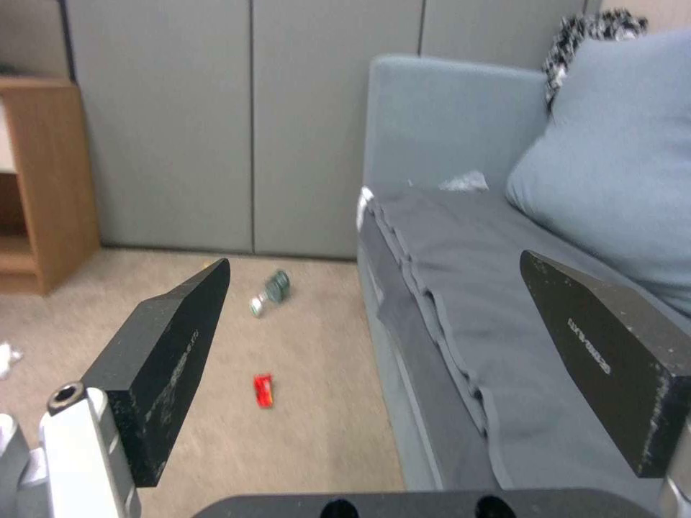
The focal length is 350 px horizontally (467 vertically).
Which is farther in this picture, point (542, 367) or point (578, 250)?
point (578, 250)

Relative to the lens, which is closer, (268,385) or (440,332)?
(440,332)

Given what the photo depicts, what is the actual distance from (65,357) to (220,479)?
0.511 m

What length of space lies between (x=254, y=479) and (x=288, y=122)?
0.861m

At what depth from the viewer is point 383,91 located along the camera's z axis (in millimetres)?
1025

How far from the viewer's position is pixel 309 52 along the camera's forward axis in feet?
3.654

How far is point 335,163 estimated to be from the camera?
4.127ft

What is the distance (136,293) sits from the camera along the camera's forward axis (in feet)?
3.575

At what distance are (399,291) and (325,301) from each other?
62.6 centimetres

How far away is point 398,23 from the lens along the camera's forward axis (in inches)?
43.01

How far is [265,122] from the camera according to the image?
1.191 meters

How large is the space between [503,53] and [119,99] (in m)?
1.273

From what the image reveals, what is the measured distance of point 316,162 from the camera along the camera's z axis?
125.5 cm

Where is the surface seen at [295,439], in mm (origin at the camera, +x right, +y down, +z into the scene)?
(-106, 280, 715)

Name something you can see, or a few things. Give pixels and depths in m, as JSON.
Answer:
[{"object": "bottle", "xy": [271, 292], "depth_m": 1.122}]

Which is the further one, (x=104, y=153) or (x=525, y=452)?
(x=104, y=153)

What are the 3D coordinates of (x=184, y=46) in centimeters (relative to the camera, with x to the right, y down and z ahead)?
(-51.1, -49.8, 108.8)

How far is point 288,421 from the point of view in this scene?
2.452 ft
